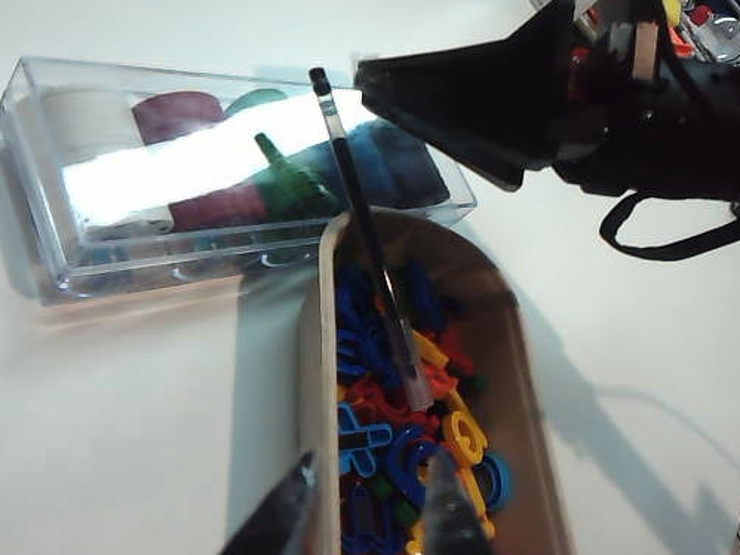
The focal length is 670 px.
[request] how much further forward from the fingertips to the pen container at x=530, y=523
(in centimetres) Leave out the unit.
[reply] 11.6
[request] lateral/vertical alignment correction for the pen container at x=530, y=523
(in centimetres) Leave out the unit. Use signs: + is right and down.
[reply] [4.6, 16.6]
